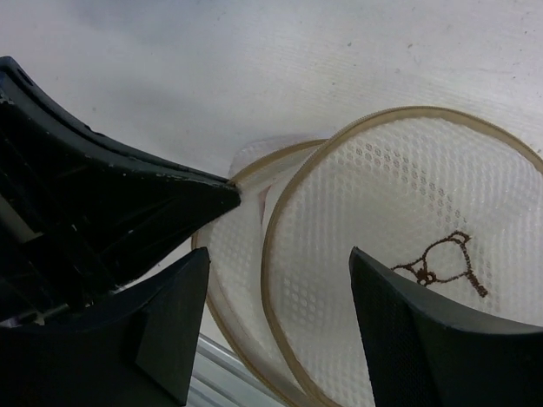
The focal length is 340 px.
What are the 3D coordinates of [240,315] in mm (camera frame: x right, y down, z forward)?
(-17, 63, 191)

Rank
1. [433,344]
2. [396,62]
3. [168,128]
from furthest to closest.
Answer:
[168,128] > [396,62] > [433,344]

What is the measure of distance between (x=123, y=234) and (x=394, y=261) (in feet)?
0.432

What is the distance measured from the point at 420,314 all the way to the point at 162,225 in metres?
0.134

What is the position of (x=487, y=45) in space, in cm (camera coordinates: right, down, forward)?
(14.7, -10.8, 22.7)

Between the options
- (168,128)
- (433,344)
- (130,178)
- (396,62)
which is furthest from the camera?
(168,128)

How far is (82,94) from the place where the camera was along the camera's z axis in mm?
365

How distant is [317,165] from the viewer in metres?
0.166

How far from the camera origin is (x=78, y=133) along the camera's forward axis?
148 millimetres

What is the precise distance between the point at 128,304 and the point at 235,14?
276 mm

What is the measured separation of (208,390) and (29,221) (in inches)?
11.72

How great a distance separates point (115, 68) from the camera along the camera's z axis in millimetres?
345

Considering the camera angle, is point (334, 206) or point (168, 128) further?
point (168, 128)

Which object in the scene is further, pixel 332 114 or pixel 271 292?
pixel 332 114

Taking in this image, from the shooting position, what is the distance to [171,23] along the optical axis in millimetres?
315

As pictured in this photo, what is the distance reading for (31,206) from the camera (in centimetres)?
12.1

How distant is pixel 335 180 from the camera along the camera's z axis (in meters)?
0.166

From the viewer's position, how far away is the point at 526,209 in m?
0.162

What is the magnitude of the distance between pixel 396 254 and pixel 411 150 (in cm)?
5.1

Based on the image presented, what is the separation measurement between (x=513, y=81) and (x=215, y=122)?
23.0 cm

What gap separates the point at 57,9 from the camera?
0.363 meters

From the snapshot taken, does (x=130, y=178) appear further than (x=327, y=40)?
No

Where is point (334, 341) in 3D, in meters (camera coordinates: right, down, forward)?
(0.031, 0.070, 0.170)
